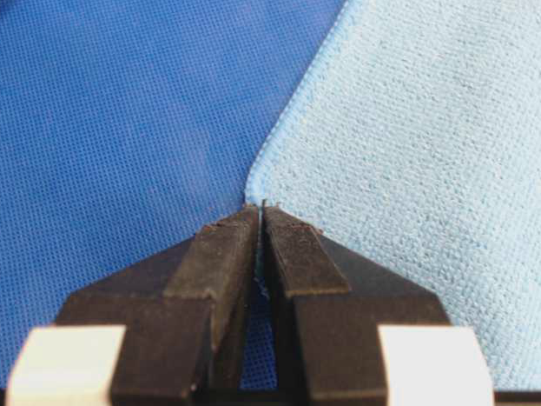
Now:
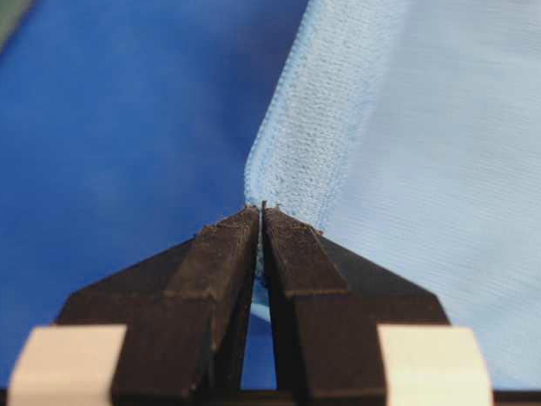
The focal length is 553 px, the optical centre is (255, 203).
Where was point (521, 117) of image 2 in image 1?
out of view
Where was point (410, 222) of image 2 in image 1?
out of view
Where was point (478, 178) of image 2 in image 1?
out of view
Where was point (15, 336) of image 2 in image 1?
[15, 340]
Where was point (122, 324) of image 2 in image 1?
on the gripper
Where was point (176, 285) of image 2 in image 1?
on the gripper
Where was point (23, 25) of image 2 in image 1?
out of view
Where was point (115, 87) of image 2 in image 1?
out of view
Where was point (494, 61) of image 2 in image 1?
out of view
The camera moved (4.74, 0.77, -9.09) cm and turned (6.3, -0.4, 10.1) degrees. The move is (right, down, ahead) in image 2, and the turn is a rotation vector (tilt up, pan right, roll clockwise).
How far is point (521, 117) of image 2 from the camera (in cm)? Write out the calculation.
Same point in image 1: out of view, so can't triangulate
Depth ≈ 22.7 cm
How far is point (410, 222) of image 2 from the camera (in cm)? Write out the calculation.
Same point in image 1: out of view, so can't triangulate
Depth ≈ 22.0 cm
